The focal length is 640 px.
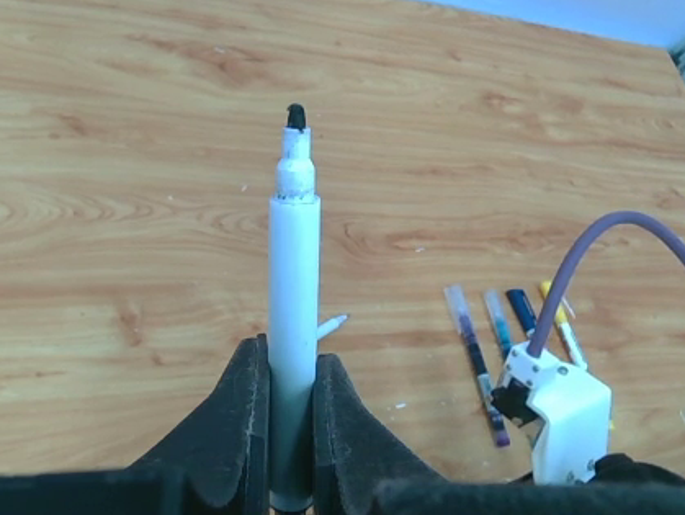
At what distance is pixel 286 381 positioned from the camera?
0.123 meters

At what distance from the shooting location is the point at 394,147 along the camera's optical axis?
63.5 cm

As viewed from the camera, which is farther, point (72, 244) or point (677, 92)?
point (677, 92)

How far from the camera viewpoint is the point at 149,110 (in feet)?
1.778

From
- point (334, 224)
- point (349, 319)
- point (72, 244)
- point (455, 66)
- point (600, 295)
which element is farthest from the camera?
point (455, 66)

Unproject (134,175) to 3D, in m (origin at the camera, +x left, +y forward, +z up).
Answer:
(0.166, 0.502, 0.065)

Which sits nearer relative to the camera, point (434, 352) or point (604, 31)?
point (434, 352)

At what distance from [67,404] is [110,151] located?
212 mm

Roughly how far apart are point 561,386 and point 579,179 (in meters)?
0.429

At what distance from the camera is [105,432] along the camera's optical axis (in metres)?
0.394

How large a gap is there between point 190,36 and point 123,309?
11.72 inches

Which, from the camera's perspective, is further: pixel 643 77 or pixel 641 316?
pixel 643 77

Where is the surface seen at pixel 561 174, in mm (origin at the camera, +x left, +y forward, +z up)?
(-237, 716, 90)

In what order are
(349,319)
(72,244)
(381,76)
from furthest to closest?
(381,76), (349,319), (72,244)

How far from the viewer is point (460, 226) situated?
2.011 ft

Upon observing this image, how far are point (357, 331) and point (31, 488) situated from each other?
1.567 ft

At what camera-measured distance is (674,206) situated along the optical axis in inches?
30.19

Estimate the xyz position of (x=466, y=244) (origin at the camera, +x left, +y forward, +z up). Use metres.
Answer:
(-0.114, 0.604, 0.012)

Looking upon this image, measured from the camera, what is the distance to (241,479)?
3.09 inches

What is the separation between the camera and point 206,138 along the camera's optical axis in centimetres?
55.0

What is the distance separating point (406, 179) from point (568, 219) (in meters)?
0.186

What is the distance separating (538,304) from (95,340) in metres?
0.391

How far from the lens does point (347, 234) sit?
1.821 ft
